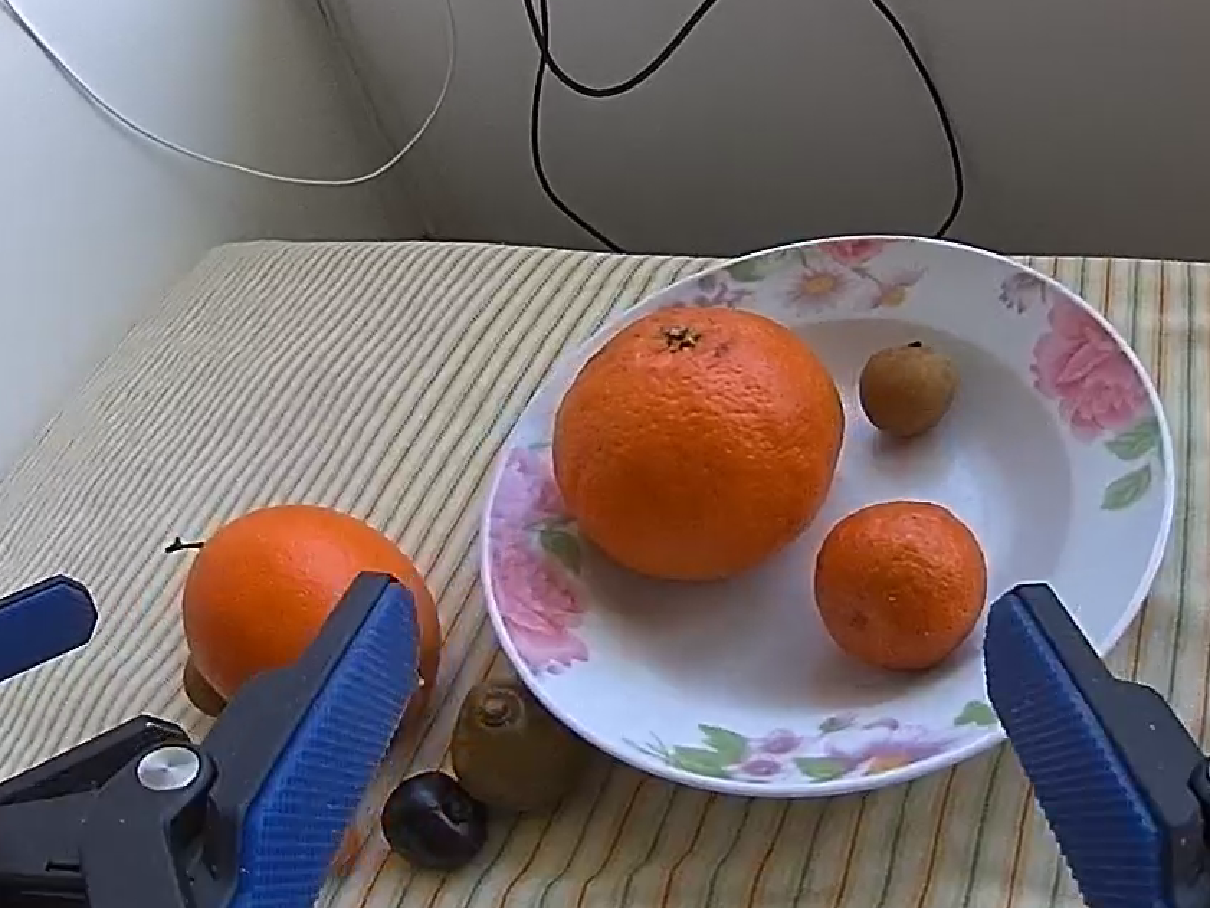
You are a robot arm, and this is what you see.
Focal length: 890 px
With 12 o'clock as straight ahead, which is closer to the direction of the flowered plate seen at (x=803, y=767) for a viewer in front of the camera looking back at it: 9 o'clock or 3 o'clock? 9 o'clock
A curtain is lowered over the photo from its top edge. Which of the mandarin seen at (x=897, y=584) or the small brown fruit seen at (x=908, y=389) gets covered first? the small brown fruit
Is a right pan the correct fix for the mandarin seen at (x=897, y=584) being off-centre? yes
